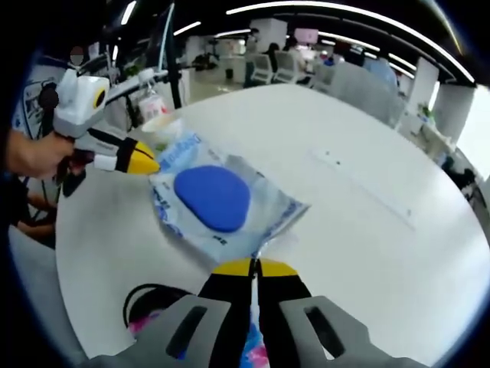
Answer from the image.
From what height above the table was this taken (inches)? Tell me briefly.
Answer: It's 7.2 in up.
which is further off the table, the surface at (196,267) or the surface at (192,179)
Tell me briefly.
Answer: The surface at (192,179) is higher.
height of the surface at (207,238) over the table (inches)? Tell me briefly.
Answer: It's 1.6 in up.
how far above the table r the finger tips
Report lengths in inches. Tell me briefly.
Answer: I'd estimate 2.0 in.
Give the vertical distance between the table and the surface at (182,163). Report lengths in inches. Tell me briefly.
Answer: It's 1.6 in up.
